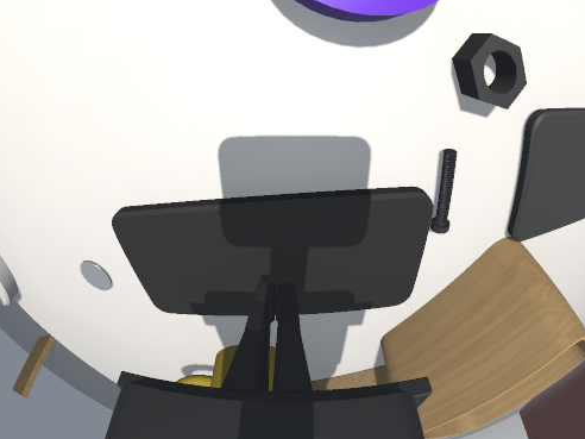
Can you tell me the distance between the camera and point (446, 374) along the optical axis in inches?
4.57

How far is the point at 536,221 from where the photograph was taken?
0.363 feet

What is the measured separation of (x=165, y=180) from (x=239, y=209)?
0.119 feet

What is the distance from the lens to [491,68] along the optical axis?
7.9 centimetres

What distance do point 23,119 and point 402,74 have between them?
0.18 m

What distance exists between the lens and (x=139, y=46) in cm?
7.9

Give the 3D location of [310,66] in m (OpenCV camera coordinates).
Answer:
(0.006, -0.053, 0.085)

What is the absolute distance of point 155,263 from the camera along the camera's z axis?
127mm

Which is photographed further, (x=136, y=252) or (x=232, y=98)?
(x=136, y=252)

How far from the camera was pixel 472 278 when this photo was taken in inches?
5.21

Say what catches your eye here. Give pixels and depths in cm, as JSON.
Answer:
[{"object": "bolt", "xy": [445, 193], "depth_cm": 10.5}, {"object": "bin", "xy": [486, 342], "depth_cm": 10.5}, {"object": "nut", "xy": [504, 69], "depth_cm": 7.4}, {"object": "coin", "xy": [95, 275], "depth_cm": 14.6}, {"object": "phone", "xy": [278, 245], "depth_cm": 11.9}]

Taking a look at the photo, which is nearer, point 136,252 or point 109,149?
point 109,149

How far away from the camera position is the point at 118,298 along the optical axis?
160mm

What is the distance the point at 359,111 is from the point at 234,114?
46 mm

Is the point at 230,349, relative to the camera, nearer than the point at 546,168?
No

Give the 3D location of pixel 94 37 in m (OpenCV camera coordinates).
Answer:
(-0.081, -0.072, 0.074)

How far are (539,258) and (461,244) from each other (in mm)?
84

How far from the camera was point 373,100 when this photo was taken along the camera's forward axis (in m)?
0.09
